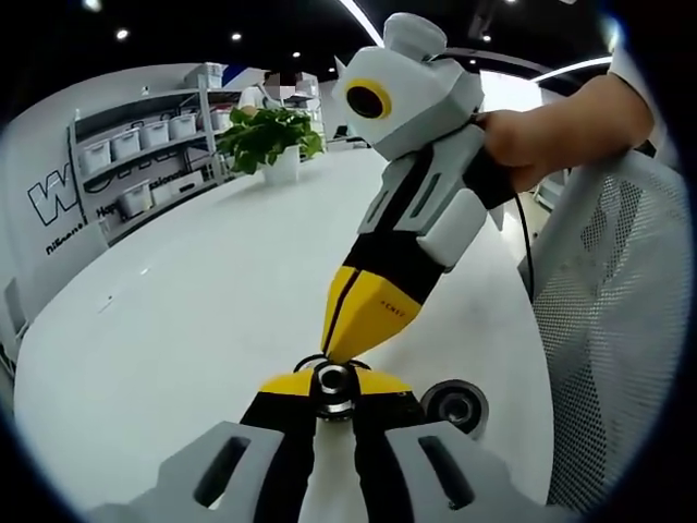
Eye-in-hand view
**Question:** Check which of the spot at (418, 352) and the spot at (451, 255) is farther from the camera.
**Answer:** the spot at (418, 352)

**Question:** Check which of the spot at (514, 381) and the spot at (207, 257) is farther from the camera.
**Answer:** the spot at (207, 257)

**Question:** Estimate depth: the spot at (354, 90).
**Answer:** 9.6 centimeters

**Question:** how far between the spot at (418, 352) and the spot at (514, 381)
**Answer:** 7.7 centimeters

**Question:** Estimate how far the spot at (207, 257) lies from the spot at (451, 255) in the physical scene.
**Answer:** 35.3 centimeters

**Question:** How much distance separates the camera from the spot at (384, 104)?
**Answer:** 9.6 centimeters

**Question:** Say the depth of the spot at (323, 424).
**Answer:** 11.3 centimeters

